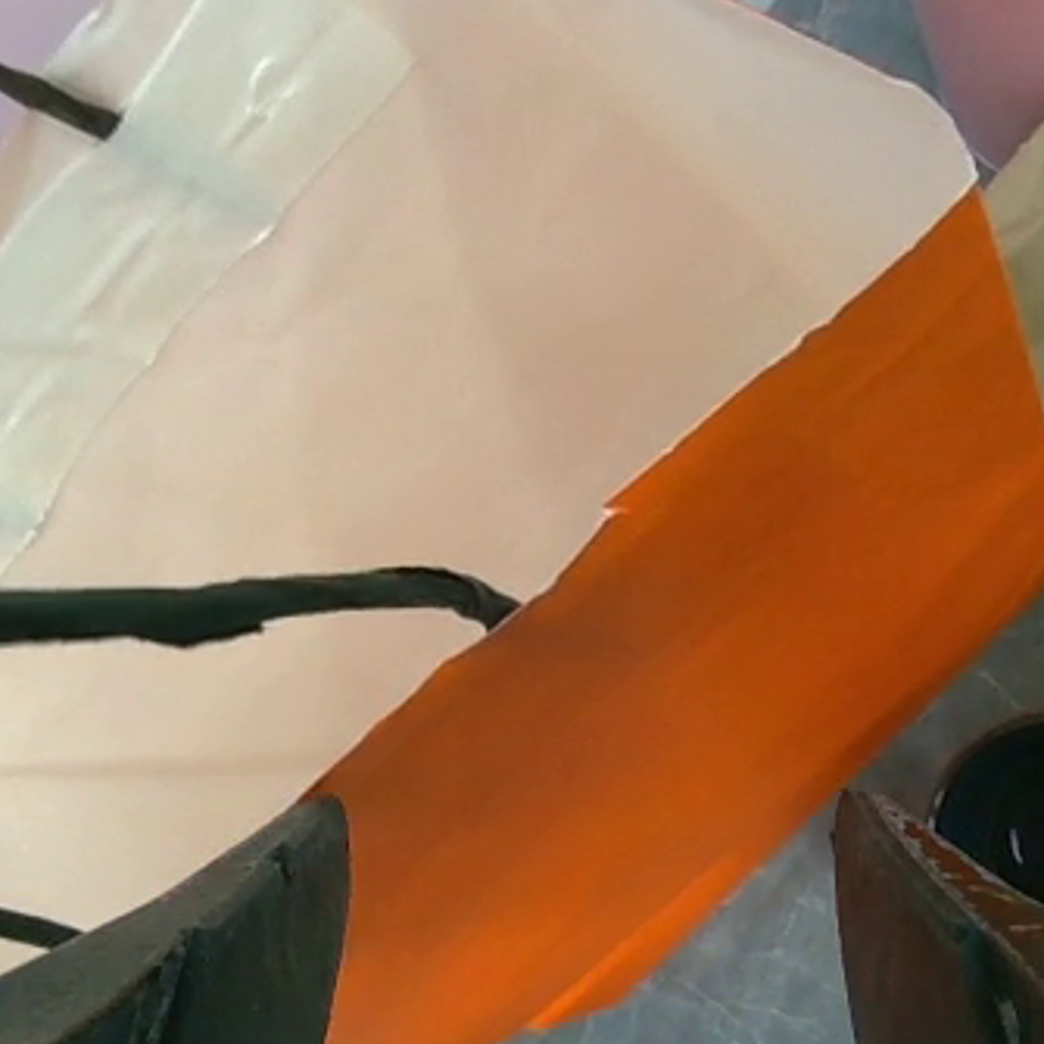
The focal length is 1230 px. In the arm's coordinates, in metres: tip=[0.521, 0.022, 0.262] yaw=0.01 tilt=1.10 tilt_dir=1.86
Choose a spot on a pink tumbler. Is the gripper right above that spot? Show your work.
Pink tumbler: at (1039, 10)
Going straight down, the gripper lands at: (996, 839)
Error right in the image ≈ 0.039 m
Error up in the image ≈ 0.197 m
Image right, in the arm's axes = (cos(yaw), sin(yaw)) = (cos(0.01), sin(0.01)) = (1.000, 0.010)
Image up, in the arm's axes = (-sin(yaw), cos(yaw)) = (-0.010, 1.000)
Move = error right × image right + error up × image up = 0.039 × (1.000, 0.010) + 0.197 × (-0.010, 1.000) = (0.037, 0.197) m
Target = tip + move = (0.521, 0.022) + (0.037, 0.197) = (0.558, 0.219) m
Length of the move = √(0.037² + 0.197²) = 0.200 m
Lined up (within 0.02 m)? 0.200 ≥ 0.02, so no
